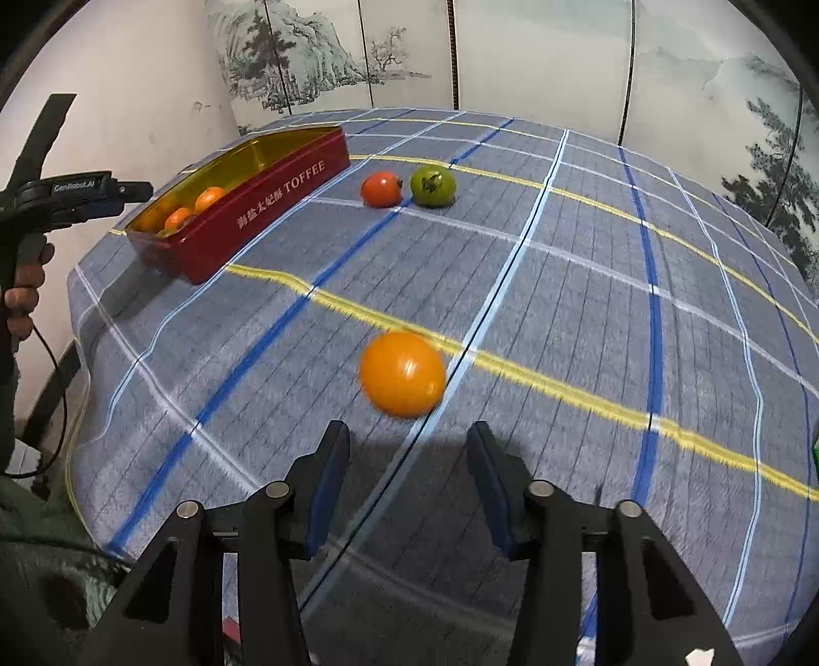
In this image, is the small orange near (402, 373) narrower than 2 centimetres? no
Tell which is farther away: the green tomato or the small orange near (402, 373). the green tomato
